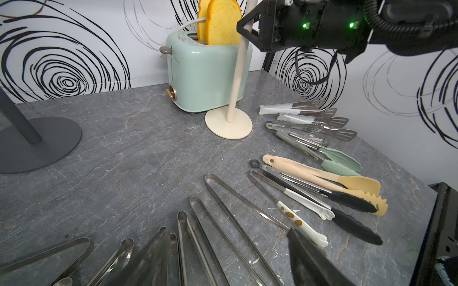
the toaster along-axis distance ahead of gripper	33.9 centimetres
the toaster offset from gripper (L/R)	6.0 centimetres to the left
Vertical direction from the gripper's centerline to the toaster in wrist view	up
